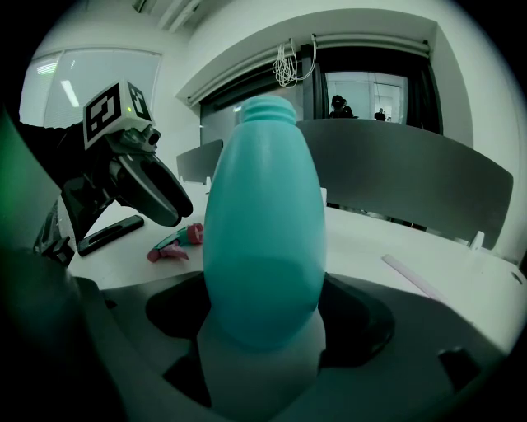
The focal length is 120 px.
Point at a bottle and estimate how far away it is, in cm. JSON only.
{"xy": [264, 236], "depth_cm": 5.1}
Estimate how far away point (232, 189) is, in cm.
5.6
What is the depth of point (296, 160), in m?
0.06
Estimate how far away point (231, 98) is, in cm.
108.5
